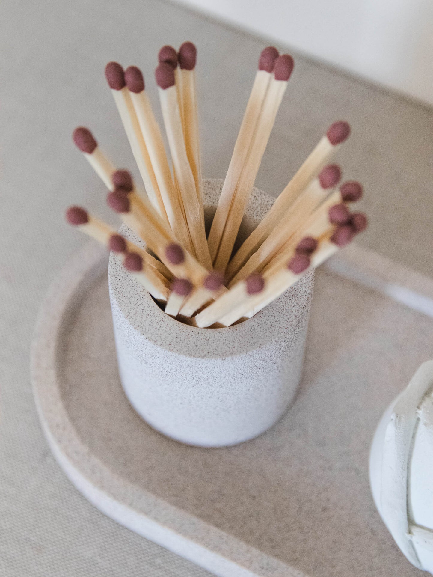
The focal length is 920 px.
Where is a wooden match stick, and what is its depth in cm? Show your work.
Pixel: (242, 146)
Endpoints: (212, 261), (271, 46)
Apparent size = √((271 − 212)² + (261 − 46)²) = 223 px
True size ≈ 4.9 cm
Depth = focal length × true size ÷ apparent size = 920 × 4.9 ÷ 223 = 20.2 cm
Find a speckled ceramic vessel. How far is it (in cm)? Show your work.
Pixel: (207, 358)
Endpoints: (124, 388), (306, 321)
Apparent size = √((306 − 124)² + (388 − 321)²) = 194 px
True size ≈ 4.5 cm
Depth = focal length × true size ÷ apparent size = 920 × 4.5 ÷ 194 = 21.3 cm
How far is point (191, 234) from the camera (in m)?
0.210
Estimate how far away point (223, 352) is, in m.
0.205
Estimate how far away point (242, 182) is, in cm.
20.8
